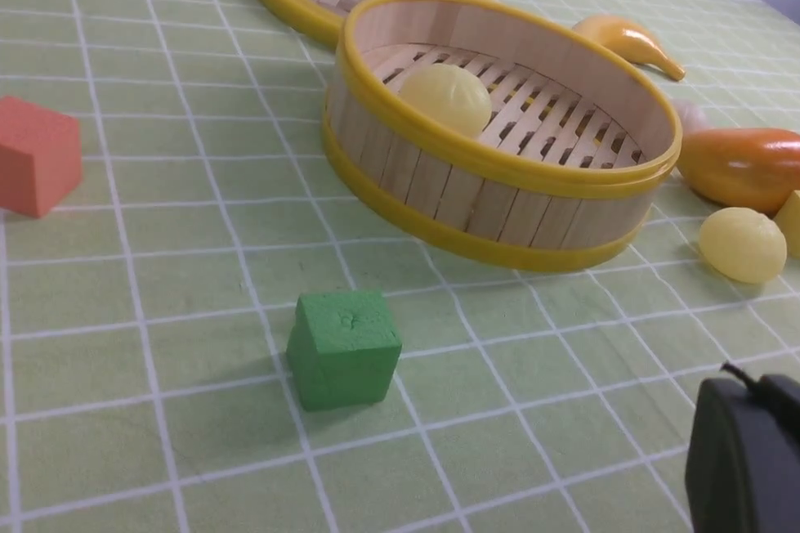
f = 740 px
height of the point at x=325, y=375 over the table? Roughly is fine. 0.02 m
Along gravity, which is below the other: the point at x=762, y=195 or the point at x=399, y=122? the point at x=762, y=195
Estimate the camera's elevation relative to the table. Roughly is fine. 0.24 m
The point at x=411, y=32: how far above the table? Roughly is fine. 0.04 m
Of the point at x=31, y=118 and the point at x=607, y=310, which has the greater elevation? the point at x=31, y=118
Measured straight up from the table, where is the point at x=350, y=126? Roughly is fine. 0.03 m
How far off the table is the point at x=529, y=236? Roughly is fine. 0.02 m
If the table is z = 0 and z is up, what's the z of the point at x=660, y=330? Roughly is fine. 0.00 m
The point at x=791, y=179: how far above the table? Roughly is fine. 0.04 m
